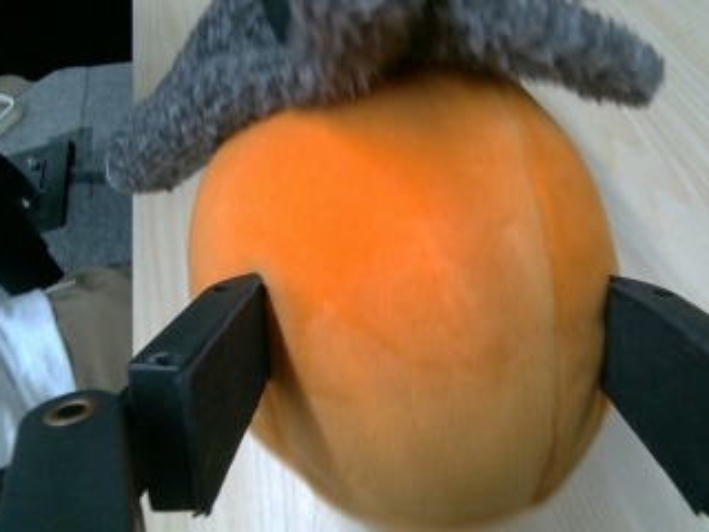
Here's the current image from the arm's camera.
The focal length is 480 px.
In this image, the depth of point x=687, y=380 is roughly 2.8 inches.
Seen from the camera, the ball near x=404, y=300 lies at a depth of 3.3 inches.
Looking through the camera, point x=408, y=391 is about 3.2 inches away.
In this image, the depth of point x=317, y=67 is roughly 3.9 inches.
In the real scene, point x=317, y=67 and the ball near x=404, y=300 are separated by 2.1 inches, point to point.
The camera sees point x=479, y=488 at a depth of 3.3 inches.
